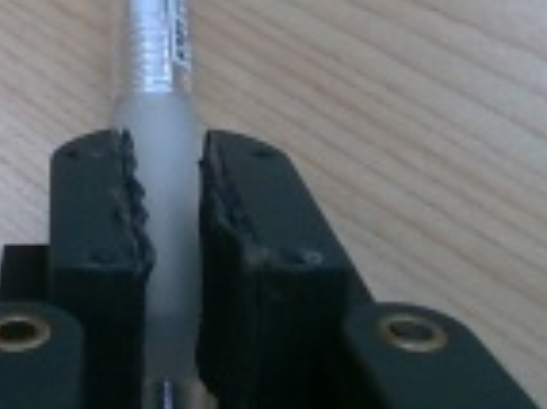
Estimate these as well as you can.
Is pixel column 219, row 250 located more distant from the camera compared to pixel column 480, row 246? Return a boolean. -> False
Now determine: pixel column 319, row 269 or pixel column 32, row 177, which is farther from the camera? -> pixel column 32, row 177
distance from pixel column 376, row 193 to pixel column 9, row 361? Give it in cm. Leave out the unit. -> 7.3
